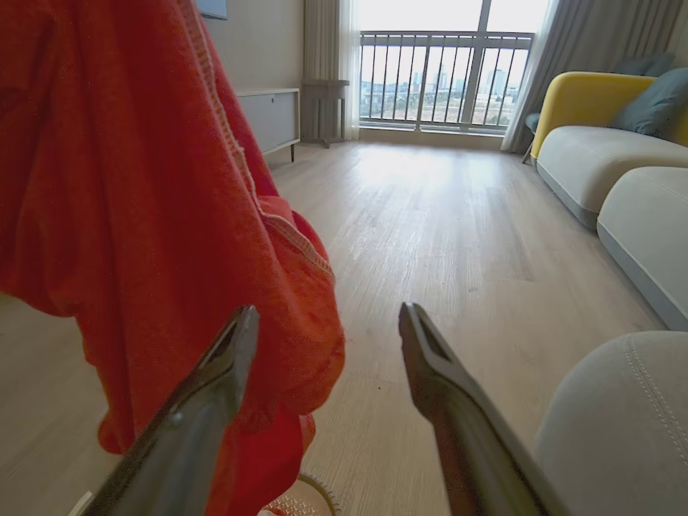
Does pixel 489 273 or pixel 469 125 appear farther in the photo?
pixel 469 125

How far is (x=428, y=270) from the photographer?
4.208 ft

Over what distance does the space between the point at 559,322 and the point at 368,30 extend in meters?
3.52

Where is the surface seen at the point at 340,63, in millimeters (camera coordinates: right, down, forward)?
(-39, -1850, 3334)

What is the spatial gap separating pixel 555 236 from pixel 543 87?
7.309 feet

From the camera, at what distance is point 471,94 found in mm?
3551

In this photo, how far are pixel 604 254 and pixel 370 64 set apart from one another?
3056mm

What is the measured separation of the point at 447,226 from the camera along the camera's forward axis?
65.82 inches

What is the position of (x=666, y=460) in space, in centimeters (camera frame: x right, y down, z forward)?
(27.3, 17.2, 30.2)

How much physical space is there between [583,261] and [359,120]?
113.55 inches

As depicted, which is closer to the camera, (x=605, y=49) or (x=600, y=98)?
(x=600, y=98)

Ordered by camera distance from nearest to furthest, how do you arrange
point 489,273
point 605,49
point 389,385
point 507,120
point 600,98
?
point 389,385 → point 489,273 → point 600,98 → point 605,49 → point 507,120

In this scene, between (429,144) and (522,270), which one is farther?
(429,144)

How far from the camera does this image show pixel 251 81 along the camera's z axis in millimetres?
2565

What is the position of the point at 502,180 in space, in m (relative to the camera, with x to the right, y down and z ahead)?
(1.053, -0.513, 2.402)

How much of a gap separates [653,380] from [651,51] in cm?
367.4

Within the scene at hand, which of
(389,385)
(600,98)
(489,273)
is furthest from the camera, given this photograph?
(600,98)

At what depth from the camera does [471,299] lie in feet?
3.70

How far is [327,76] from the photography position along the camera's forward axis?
3414 mm

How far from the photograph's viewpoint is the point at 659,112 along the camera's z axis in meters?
1.91

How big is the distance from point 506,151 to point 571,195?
1.79m

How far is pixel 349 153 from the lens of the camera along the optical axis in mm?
3108

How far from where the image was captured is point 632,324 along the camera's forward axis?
1.02 m
